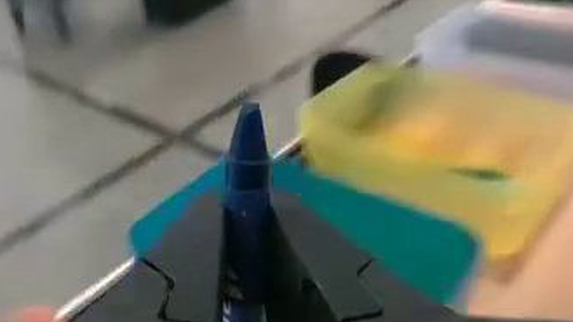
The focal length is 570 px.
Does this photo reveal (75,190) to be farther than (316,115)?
Yes

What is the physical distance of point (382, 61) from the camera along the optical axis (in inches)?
21.61

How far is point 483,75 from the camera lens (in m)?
0.551

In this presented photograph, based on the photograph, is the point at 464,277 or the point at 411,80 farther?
the point at 411,80

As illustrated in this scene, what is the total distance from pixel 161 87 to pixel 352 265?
2681mm

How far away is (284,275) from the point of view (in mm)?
76

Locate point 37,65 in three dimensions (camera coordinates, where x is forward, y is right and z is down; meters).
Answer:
(3.024, -1.422, -0.545)

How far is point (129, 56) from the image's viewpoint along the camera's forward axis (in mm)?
3006

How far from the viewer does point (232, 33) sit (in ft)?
10.364

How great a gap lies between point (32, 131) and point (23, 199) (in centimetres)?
53.8

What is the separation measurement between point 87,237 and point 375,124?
1.460 meters

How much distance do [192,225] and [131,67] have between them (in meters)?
2.963

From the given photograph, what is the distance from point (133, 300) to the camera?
6.3cm

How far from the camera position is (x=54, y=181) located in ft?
6.789

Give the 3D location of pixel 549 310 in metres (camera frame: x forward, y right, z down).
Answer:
(0.378, 0.157, 0.090)

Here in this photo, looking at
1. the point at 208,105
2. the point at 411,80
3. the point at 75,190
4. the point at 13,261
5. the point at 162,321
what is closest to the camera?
the point at 162,321

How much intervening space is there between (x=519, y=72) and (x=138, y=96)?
2284 mm

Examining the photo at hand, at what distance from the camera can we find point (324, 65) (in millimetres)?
616

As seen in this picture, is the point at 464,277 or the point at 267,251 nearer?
the point at 267,251

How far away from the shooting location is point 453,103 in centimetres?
51.4

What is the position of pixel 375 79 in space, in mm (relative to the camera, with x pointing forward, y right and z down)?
(538, 80, -77)

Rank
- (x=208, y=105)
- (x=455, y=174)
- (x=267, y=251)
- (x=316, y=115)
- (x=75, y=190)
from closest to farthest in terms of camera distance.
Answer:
(x=267, y=251)
(x=455, y=174)
(x=316, y=115)
(x=75, y=190)
(x=208, y=105)

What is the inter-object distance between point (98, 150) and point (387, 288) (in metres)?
2.295
